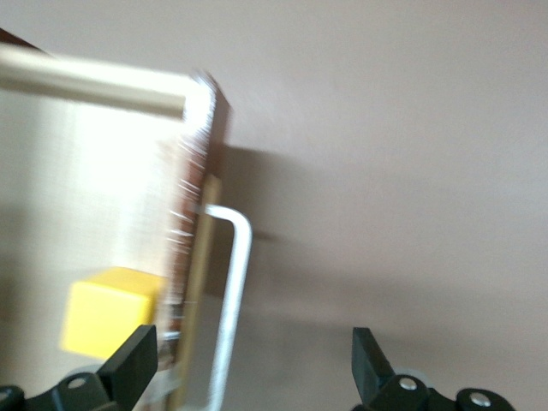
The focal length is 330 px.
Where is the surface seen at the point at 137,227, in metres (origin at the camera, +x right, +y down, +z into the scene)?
(-0.113, 0.015, 0.270)

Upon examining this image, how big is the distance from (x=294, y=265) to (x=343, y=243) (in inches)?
2.44

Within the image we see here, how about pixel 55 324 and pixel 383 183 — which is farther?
pixel 383 183

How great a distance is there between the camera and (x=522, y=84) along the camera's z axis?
35.7 centimetres

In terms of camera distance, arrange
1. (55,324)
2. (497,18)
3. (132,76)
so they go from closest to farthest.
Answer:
1. (132,76)
2. (55,324)
3. (497,18)

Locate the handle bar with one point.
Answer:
[233, 292]

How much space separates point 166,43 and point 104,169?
0.199 meters

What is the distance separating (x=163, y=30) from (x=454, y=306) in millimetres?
461

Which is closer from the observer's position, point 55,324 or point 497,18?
point 55,324

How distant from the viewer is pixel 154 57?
15.16 inches

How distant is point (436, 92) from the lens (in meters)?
0.364

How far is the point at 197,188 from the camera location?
8.29 inches

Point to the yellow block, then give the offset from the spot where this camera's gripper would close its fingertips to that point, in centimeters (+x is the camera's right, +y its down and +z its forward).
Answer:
[107,310], offset (-10.5, 0.7, 6.0)

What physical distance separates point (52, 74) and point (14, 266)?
15.8 cm

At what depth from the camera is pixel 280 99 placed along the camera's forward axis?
1.238 ft

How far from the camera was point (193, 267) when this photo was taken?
0.758ft

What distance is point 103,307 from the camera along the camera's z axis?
224mm

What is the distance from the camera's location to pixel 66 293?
27.1 centimetres

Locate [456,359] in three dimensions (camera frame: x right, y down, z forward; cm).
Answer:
(20.8, 17.3, 37.9)
